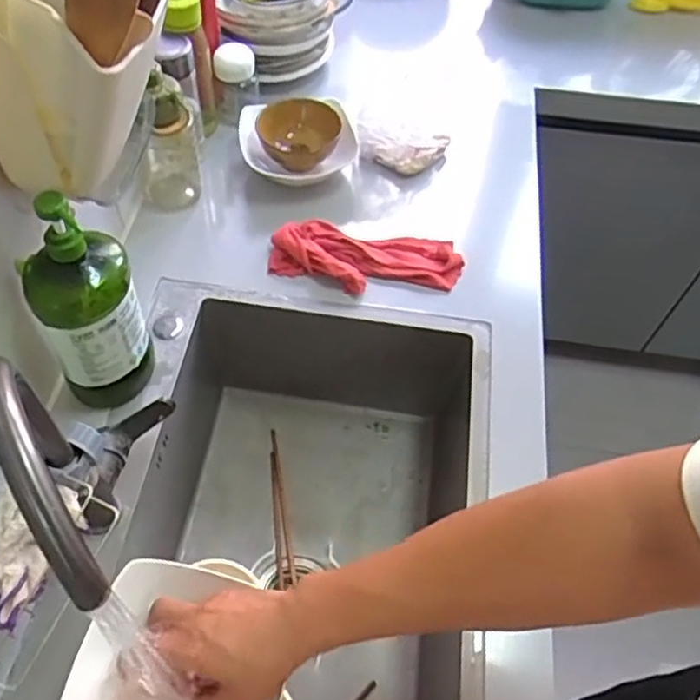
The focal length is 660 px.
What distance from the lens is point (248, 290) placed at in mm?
888

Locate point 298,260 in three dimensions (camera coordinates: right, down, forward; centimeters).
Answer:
(-7.4, -12.2, 90.7)

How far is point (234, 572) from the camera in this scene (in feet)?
2.51

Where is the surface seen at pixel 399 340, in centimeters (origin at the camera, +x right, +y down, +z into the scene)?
(6.5, -1.0, 90.1)

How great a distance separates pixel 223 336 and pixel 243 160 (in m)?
0.27

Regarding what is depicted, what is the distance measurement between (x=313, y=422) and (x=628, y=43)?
1041 millimetres

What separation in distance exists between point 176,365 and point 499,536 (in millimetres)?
512

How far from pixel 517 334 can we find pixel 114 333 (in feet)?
2.88

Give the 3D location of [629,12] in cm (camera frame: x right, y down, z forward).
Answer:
(54.4, -66.1, 138.1)

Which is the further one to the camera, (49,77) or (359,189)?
(359,189)

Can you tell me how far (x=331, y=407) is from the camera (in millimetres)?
1029

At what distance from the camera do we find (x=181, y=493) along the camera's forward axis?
37.59 inches

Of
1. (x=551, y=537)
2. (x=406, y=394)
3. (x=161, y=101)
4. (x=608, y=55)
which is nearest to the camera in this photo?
(x=551, y=537)

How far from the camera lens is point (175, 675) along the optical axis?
0.49 m

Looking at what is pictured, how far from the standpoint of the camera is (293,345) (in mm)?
936

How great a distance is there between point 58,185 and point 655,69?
136.6 centimetres

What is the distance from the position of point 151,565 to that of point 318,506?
38.9 centimetres

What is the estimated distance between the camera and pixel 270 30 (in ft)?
3.44

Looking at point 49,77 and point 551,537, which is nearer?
point 551,537

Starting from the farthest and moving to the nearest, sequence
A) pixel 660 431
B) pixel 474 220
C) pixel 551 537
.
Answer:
1. pixel 660 431
2. pixel 474 220
3. pixel 551 537

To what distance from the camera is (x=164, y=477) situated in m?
0.95

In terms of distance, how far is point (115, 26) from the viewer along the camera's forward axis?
47.5 centimetres

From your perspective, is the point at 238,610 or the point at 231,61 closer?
the point at 238,610
